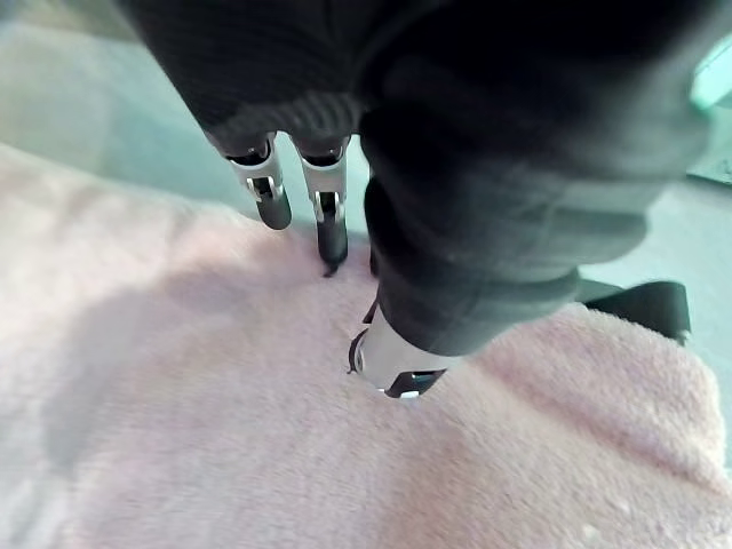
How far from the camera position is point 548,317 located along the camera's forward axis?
0.14 meters

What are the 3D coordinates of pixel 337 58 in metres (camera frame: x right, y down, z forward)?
(-0.007, -0.040, 0.061)

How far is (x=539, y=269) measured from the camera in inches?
2.68

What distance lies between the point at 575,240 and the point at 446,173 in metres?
0.03

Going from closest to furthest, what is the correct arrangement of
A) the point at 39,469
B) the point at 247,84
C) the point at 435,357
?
the point at 247,84, the point at 435,357, the point at 39,469

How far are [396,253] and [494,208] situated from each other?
21mm

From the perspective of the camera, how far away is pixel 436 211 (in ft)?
0.20

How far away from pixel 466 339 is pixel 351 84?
0.06 m

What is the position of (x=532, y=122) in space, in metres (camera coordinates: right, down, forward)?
(0.023, -0.024, 0.050)

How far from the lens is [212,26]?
0.187ft

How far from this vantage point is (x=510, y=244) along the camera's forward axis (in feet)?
0.21

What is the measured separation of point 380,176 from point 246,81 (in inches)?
1.41

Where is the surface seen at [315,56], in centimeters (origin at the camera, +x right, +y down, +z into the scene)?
(-1.1, -4.2, 6.3)

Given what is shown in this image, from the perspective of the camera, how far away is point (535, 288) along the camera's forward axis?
0.07 meters

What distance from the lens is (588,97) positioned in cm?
4.7

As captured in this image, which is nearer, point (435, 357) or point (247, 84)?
point (247, 84)

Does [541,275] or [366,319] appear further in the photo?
[366,319]

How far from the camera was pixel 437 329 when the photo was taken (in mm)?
80

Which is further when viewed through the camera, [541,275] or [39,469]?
[39,469]

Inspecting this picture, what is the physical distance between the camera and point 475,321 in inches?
2.96

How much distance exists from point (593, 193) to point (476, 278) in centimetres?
2.4

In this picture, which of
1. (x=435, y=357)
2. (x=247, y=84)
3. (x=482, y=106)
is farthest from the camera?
(x=435, y=357)

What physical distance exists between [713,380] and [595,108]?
0.444 feet
